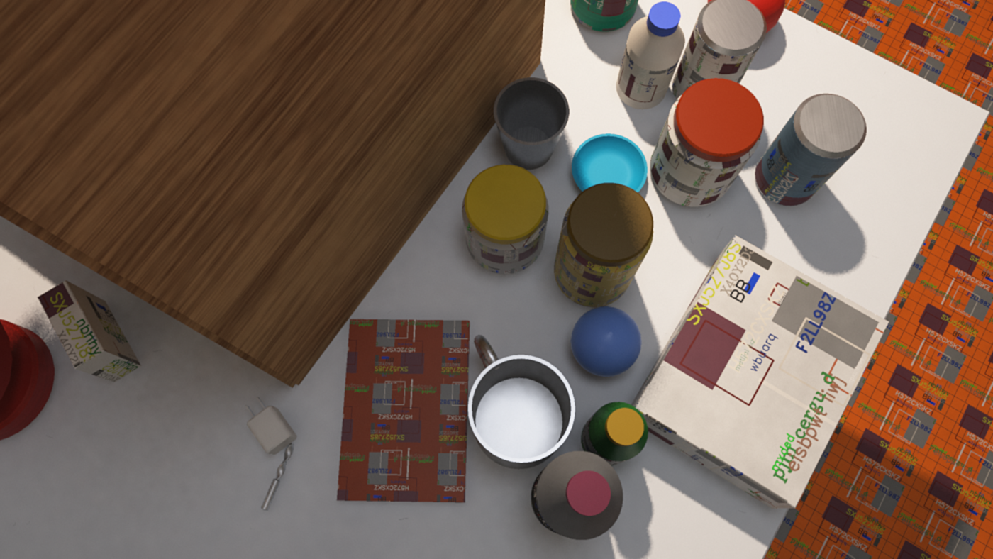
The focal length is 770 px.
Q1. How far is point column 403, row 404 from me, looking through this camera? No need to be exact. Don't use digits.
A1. Seven hundred forty-one millimetres.

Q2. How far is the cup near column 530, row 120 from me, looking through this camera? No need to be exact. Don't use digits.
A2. Eight hundred twenty-two millimetres.

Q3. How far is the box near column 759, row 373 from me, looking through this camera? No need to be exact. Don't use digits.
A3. Six hundred ninety-five millimetres.

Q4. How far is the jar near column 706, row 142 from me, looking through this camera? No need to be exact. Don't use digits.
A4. Six hundred ninety-eight millimetres.

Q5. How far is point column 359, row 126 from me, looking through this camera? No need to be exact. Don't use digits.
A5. Five hundred fifty millimetres.

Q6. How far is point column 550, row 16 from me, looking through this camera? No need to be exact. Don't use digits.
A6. Eight hundred seventy-six millimetres.

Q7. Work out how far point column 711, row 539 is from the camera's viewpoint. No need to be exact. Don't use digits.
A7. Seven hundred twelve millimetres.

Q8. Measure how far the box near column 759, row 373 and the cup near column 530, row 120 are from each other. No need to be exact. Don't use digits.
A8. Three hundred forty-eight millimetres.

